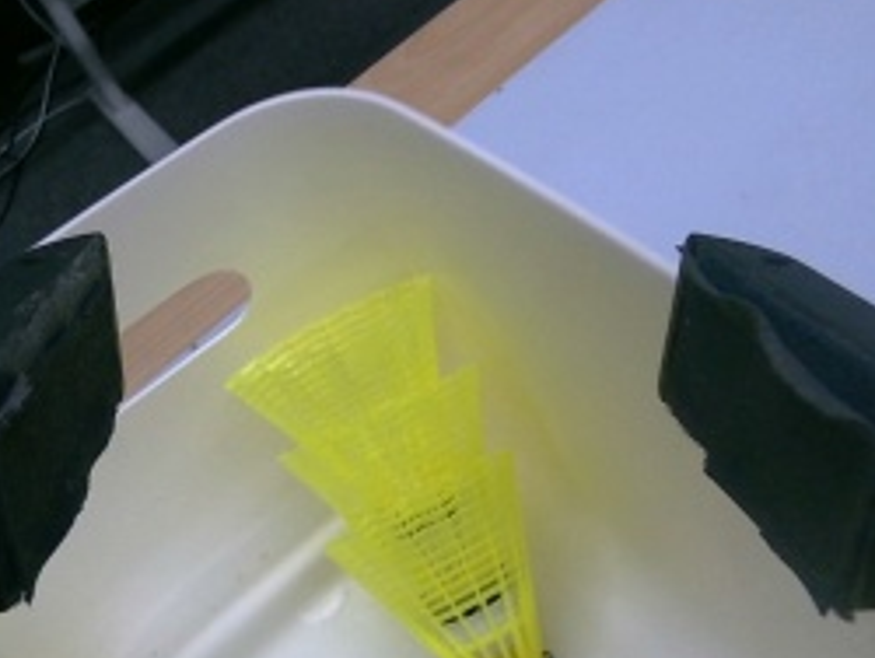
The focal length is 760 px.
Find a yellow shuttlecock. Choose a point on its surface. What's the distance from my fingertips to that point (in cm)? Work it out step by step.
Where the fingertips would meet: pixel (408, 355), depth ~ 11.2 cm
Yellow shuttlecock: pixel (435, 537), depth ~ 21.2 cm
Ahead = object depth - fingertip depth = 21.2 - 11.2 = 10.0 cm
Right of the fingertips ~ 1.7 cm
Down from the fingertips ~ 5.7 cm
Straight-line distance = sqrt(ahead**2 + right**2 + down**2) = sqrt(10.0**2 + 1.7**2 + 5.7**2) = 11.6 cm
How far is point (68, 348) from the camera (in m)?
0.087
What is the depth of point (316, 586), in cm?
26.6
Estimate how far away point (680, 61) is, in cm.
36.2
